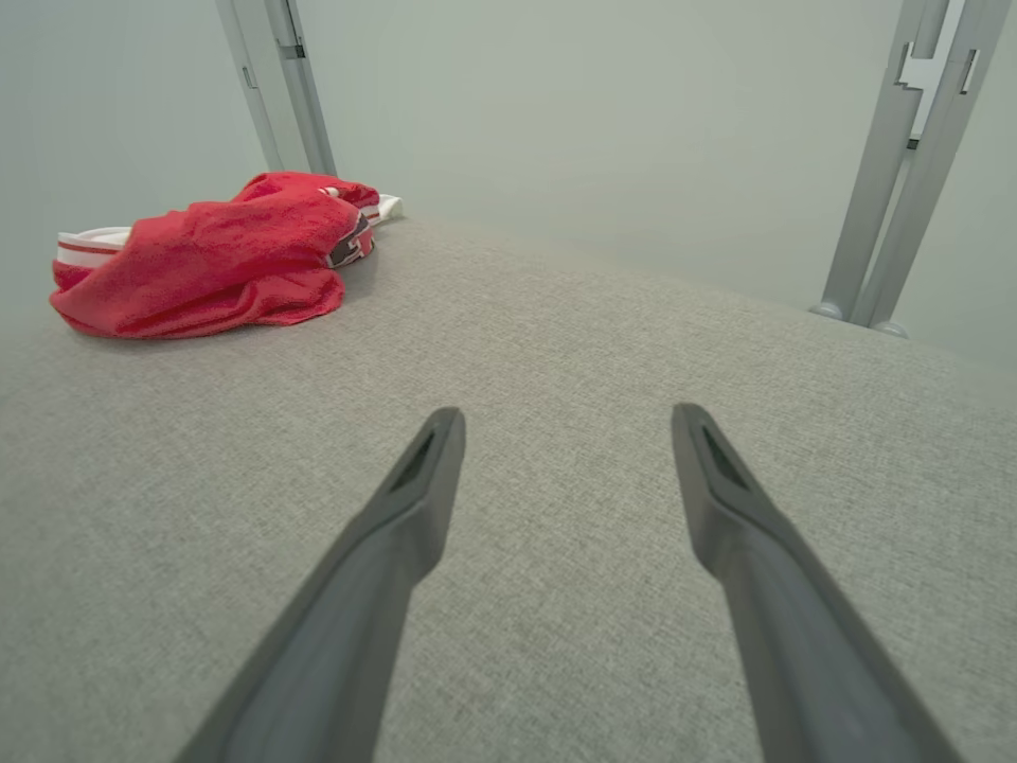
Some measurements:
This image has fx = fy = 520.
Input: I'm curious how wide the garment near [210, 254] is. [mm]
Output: It's about 75 millimetres across.
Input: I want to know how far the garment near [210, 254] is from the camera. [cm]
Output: It's 30.5 centimetres away.
